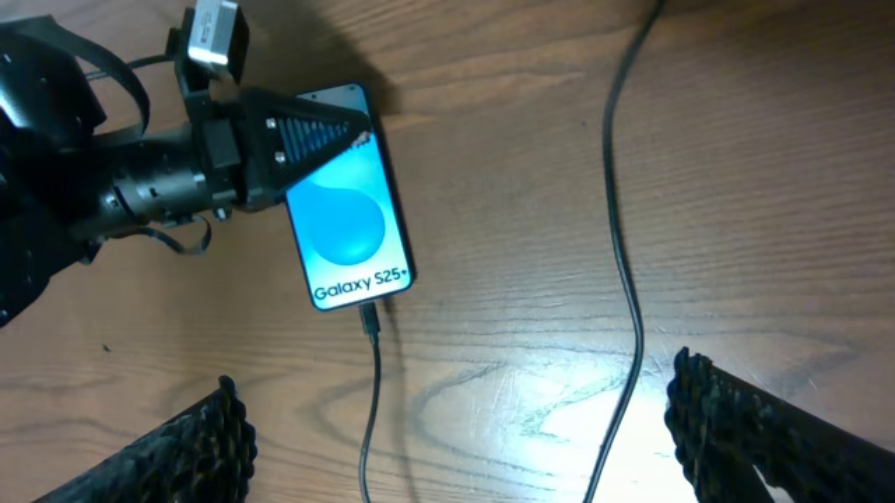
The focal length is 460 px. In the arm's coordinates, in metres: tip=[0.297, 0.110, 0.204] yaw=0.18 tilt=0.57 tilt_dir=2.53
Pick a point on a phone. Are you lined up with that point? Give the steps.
Phone: at (343, 207)
Where the gripper would land: (581, 294)
Offset right in the picture ≈ -0.166 m
Offset up in the picture ≈ 0.057 m
Picture right, in the arm's axes = (cos(yaw), sin(yaw)) = (cos(0.18), sin(0.18)) = (0.984, 0.179)
Picture up, in the arm's axes = (-sin(yaw), cos(yaw)) = (-0.179, 0.984)
Move = offset right × picture right + offset up × picture up = -0.166 × (0.984, 0.179) + 0.057 × (-0.179, 0.984) = (-0.174, 0.026) m
Goal = tip + move = (0.297, 0.110) + (-0.174, 0.026) = (0.123, 0.136) m
Length of the move = √((-0.174)² + 0.026²) = 0.176 m
Lined up (within 0.02 m)? 0.176 ≥ 0.02, so no
